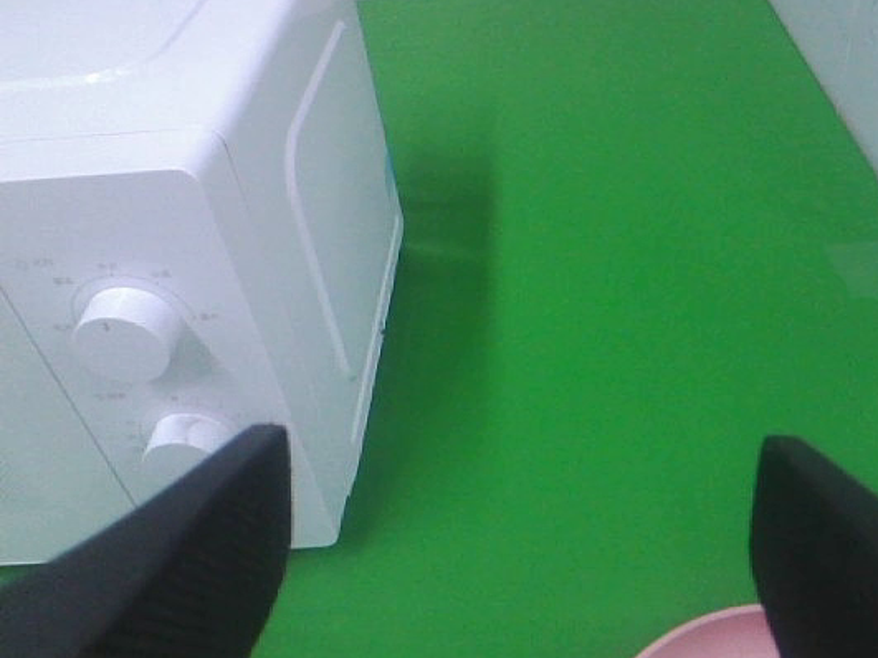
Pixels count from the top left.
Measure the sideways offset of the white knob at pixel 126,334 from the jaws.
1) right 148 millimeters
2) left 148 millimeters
2
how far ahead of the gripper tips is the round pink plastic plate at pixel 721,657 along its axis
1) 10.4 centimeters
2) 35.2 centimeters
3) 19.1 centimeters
3
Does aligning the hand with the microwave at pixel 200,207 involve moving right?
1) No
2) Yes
1
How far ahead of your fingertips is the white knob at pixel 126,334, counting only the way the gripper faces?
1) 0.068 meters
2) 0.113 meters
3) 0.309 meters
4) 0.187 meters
4
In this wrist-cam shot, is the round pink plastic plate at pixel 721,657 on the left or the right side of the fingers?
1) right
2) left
1
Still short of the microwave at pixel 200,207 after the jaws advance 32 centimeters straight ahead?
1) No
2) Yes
1
